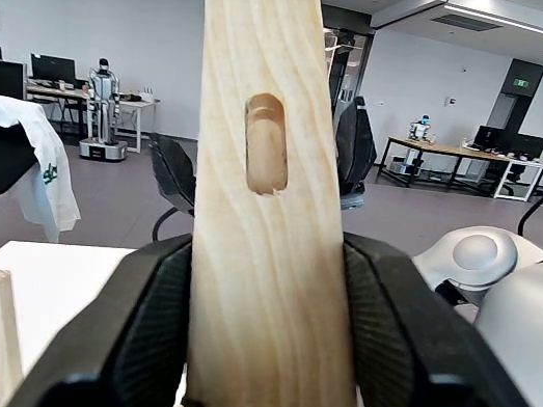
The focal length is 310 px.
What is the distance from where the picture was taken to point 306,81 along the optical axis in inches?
3.78

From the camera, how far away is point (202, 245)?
79 mm

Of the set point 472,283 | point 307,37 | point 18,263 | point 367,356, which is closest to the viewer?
point 367,356

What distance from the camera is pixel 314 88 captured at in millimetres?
95

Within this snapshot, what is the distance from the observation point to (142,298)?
0.06 metres

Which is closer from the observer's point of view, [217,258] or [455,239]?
[217,258]

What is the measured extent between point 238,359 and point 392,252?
4.4cm

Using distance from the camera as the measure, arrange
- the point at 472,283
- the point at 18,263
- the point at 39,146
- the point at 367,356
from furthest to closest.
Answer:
the point at 39,146 → the point at 18,263 → the point at 472,283 → the point at 367,356

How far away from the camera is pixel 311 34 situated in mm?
101

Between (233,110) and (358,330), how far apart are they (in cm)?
6.7

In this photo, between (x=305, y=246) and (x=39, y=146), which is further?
(x=39, y=146)

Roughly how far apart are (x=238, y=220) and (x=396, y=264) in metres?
0.04

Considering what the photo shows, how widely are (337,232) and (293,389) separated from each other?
0.130 feet

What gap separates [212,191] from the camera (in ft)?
0.27

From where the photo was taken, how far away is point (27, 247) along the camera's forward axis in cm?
69.9

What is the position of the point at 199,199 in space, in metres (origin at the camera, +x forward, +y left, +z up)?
(0.082, 0.019, 0.001)

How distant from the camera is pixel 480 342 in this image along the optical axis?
5.1 centimetres

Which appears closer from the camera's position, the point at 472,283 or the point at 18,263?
the point at 472,283

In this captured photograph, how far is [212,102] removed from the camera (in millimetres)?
92

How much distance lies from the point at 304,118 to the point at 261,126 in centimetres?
1.3

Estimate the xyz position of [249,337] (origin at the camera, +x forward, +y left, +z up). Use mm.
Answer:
(73, 5, -32)

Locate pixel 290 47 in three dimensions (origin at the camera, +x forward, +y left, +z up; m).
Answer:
(0.099, -0.006, 0.048)

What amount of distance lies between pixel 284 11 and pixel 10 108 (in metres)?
1.81
